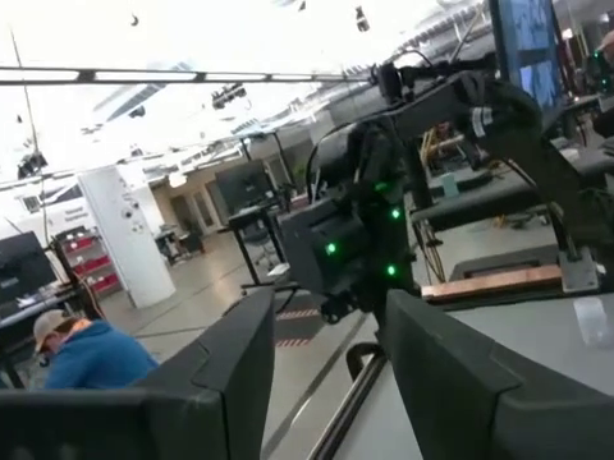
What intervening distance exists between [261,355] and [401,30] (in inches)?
197.22

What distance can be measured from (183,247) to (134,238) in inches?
27.48

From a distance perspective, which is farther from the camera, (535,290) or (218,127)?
(218,127)

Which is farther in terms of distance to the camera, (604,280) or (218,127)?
(218,127)

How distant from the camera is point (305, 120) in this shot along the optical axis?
496.2 centimetres

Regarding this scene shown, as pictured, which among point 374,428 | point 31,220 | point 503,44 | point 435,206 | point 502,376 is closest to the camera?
point 502,376

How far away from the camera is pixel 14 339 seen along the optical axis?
288.8cm

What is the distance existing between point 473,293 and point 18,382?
10.904ft

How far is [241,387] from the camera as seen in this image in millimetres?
67

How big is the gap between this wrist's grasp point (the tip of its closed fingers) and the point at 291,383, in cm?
234.9

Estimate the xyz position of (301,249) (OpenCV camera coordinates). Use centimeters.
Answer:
(-0.6, 1.8, 37.5)

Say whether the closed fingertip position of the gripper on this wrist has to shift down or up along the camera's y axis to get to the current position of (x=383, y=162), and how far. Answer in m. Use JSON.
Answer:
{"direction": "up", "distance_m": 0.081}

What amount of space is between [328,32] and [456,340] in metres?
4.886

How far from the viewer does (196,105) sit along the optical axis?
4.710m

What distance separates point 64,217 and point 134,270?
0.925 meters

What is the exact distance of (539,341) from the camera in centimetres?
56.5

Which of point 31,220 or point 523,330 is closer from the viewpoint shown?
point 523,330

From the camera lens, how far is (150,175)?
190.37 inches

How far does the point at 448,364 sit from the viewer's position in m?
0.072

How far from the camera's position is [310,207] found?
1.243ft

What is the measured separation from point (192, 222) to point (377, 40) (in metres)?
2.998

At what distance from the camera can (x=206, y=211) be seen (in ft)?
16.675

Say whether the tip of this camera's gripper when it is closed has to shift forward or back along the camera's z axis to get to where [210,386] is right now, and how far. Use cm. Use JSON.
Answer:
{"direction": "back", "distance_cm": 5.1}

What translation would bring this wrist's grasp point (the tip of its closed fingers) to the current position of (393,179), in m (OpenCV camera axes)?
(0.074, -0.067, 0.282)

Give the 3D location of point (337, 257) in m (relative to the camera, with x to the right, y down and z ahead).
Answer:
(0.027, 0.025, 0.376)

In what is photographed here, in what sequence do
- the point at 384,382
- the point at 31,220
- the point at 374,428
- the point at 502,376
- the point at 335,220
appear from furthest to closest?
1. the point at 31,220
2. the point at 384,382
3. the point at 374,428
4. the point at 335,220
5. the point at 502,376

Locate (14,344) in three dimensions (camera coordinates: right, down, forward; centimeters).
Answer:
(-211.8, 82.9, 289.9)
